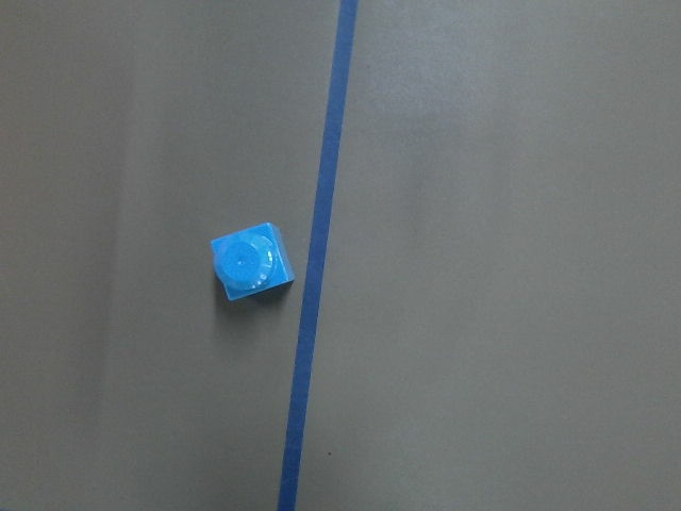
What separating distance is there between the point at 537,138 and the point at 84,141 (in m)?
0.26

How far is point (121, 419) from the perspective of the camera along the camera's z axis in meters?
0.28

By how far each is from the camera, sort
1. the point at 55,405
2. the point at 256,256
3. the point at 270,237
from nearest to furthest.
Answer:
the point at 256,256 → the point at 270,237 → the point at 55,405

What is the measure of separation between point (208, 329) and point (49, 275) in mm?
95

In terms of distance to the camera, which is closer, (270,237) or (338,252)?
(270,237)

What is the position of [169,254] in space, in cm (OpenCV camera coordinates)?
(-9.8, 0.1, 28.0)

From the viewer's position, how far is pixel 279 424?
0.914ft

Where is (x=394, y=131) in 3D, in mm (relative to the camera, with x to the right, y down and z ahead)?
(30, -70, 282)

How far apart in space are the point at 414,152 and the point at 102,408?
229 millimetres

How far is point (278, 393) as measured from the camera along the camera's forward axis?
0.915ft

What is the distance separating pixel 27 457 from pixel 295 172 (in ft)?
0.73

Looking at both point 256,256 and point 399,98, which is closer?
point 256,256

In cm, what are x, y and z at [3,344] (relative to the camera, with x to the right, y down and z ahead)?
(-19.2, 5.1, 27.8)

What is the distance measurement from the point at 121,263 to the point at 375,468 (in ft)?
0.61

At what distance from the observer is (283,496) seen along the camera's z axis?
278mm

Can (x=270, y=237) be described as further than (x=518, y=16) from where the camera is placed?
No

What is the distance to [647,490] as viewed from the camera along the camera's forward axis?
280mm

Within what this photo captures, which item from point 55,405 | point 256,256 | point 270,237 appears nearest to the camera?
point 256,256

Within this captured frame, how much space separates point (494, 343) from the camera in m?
0.28

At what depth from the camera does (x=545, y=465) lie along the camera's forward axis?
28.0 centimetres

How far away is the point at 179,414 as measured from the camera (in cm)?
27.8

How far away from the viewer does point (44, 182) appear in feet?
0.92
